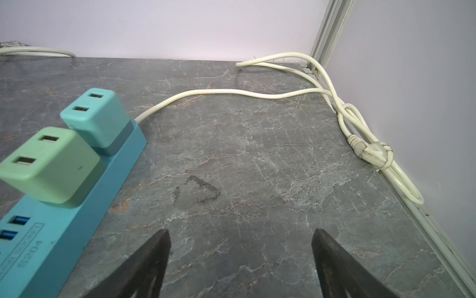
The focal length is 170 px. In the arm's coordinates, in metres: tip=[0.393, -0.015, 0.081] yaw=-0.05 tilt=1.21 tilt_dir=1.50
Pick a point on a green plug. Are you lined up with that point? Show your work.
Green plug: pixel (53, 169)
Going straight down, the gripper lands at: (234, 264)
Error right in the image ~ -0.122 m
Error up in the image ~ 0.036 m
Image right, in the arm's axes = (cos(yaw), sin(yaw)) = (cos(-0.05), sin(-0.05)) = (0.999, -0.050)
Image up, in the arm's axes = (-sin(yaw), cos(yaw)) = (0.050, 0.999)
Move = error right * image right + error up * image up = -0.122 * (0.999, -0.050) + 0.036 * (0.050, 0.999) = (-0.120, 0.042) m
New position = tip + move = (0.393, -0.015) + (-0.120, 0.042) = (0.273, 0.027) m
Length of the move = sqrt((-0.120)**2 + 0.042**2) = 0.127 m
Lined up (within 0.02 m)? 0.127 >= 0.02, so no
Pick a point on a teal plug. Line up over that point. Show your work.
Teal plug: pixel (96, 116)
Going straight down, the gripper lands at: (234, 264)
Error right in the image ~ -0.116 m
Error up in the image ~ 0.081 m
Image right, in the arm's axes = (cos(yaw), sin(yaw)) = (cos(-0.05), sin(-0.05)) = (0.999, -0.050)
Image up, in the arm's axes = (-sin(yaw), cos(yaw)) = (0.050, 0.999)
Move = error right * image right + error up * image up = -0.116 * (0.999, -0.050) + 0.081 * (0.050, 0.999) = (-0.112, 0.087) m
New position = tip + move = (0.393, -0.015) + (-0.112, 0.087) = (0.281, 0.072) m
Length of the move = sqrt((-0.112)**2 + 0.087**2) = 0.142 m
Already lined up (within 0.02 m)? 0.142 >= 0.02, so no
